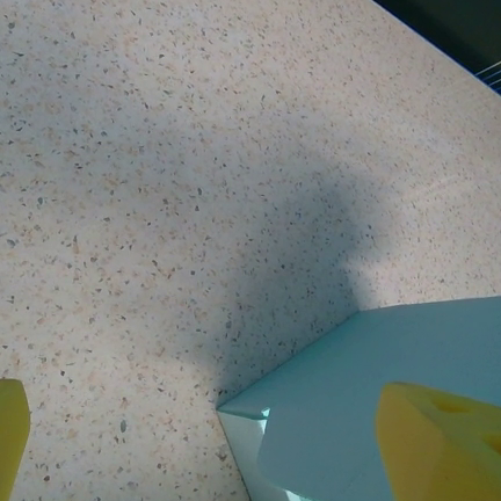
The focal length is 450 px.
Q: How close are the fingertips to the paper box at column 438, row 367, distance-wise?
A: 16.4 cm
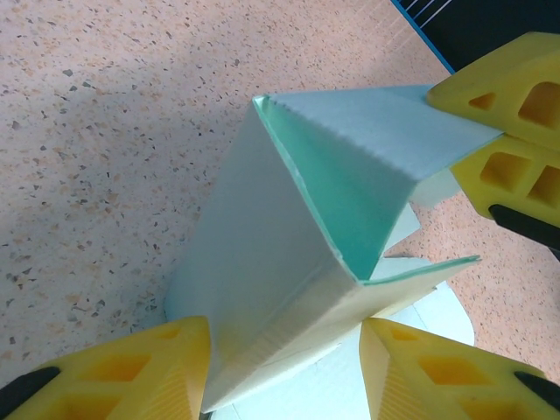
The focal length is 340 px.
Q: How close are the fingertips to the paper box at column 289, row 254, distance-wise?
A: 3.5 cm
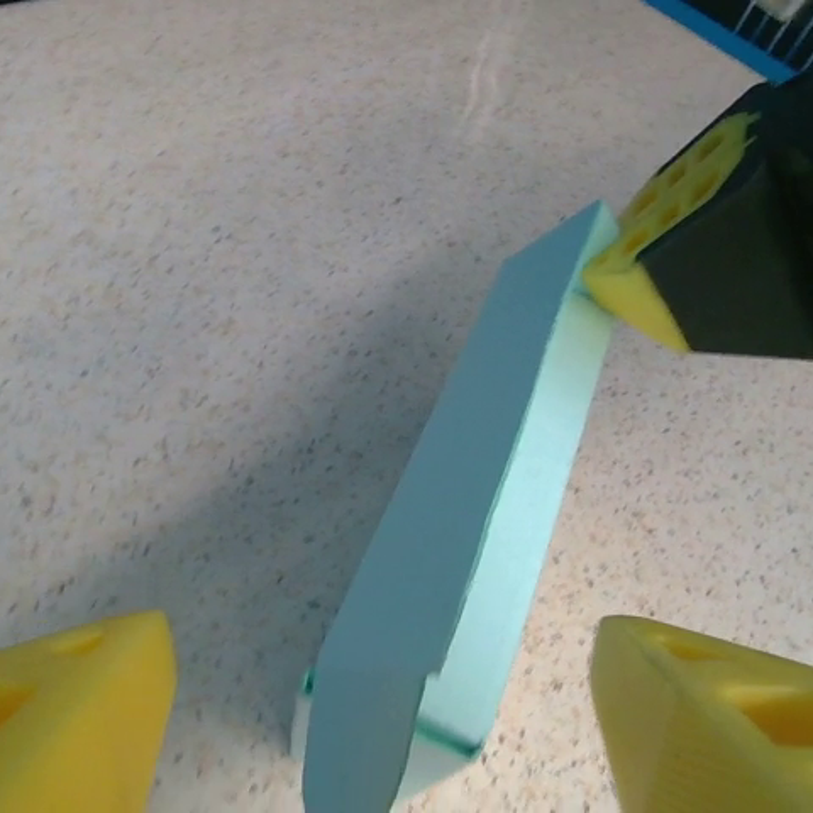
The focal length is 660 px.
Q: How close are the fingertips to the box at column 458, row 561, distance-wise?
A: 5.8 cm
